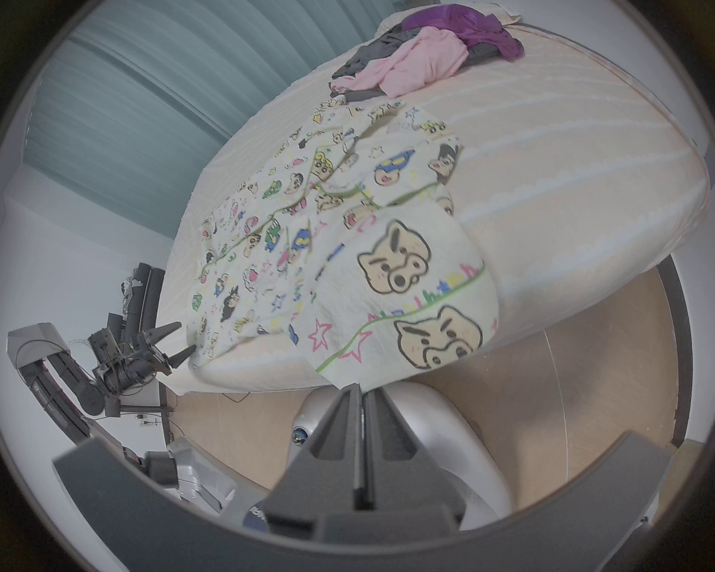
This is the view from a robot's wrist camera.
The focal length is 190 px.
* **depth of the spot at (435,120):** 20.1 cm
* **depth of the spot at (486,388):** 42.6 cm
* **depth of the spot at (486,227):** 15.4 cm
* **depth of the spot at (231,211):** 42.5 cm
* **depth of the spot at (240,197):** 40.8 cm
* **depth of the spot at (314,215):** 25.3 cm
